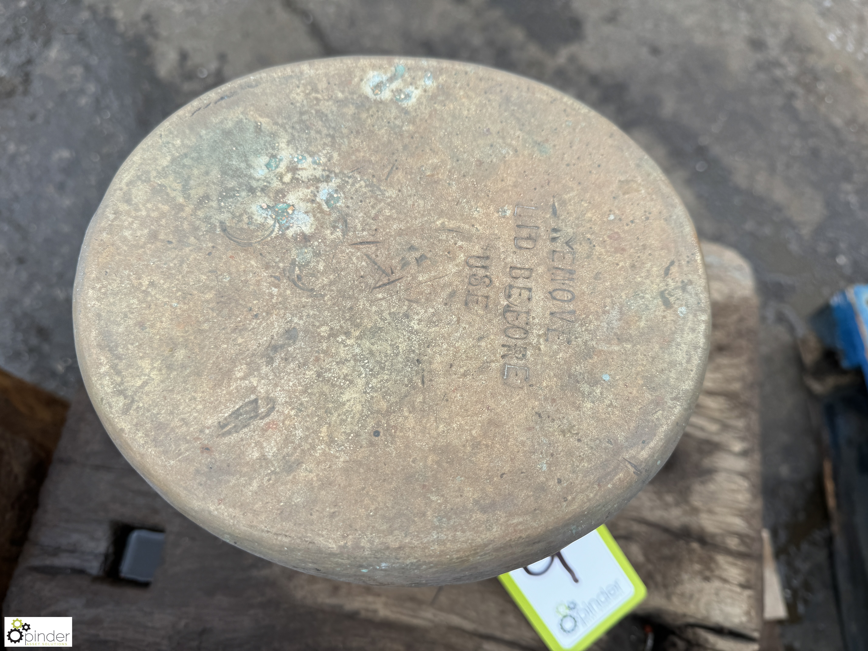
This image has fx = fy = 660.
Question: Would you mind estimating how wide the round bronze object at pixel (391, 318) is? Use a full sentence.
Answer: The width across the round bronze object at pixel (391, 318) works out to 0.250 m.

Question: From the camera, how far is the round bronze object at pixel (391, 318)? Use a full sentence.
Answer: The round bronze object at pixel (391, 318) appears at a camera distance of 0.264 m.

